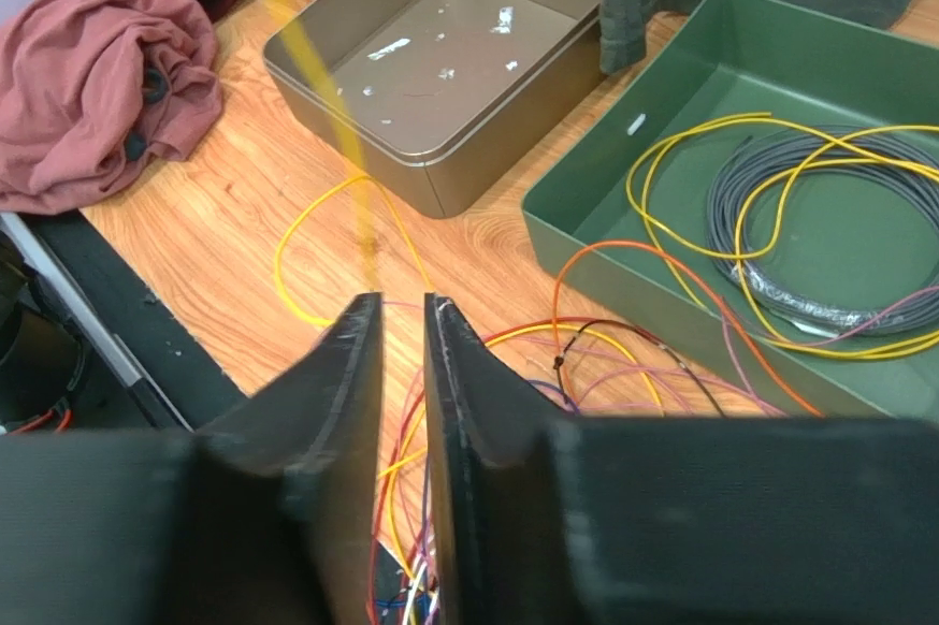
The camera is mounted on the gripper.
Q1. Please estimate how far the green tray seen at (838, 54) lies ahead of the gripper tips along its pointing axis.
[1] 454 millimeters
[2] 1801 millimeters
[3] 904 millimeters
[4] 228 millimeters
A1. [4] 228 millimeters

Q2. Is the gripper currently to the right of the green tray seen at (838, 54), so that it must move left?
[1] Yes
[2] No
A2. [2] No

